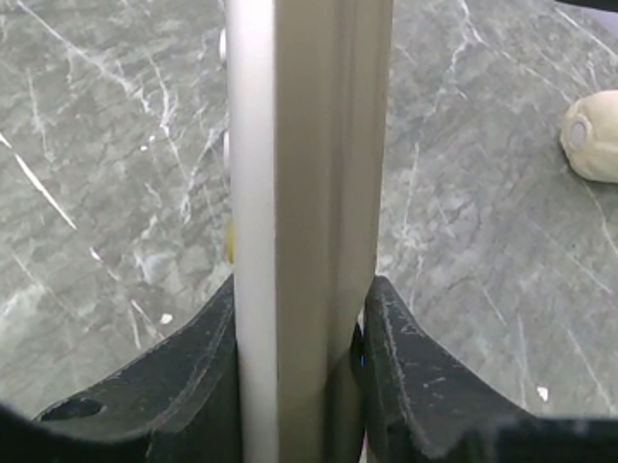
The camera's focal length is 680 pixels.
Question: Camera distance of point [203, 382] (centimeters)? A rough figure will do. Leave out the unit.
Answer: 9

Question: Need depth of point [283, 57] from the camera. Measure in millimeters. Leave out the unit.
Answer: 81

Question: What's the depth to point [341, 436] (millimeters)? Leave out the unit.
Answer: 114

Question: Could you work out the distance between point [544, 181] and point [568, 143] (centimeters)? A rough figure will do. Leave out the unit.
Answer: 4

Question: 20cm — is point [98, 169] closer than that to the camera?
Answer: no

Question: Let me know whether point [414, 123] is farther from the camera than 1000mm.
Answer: no

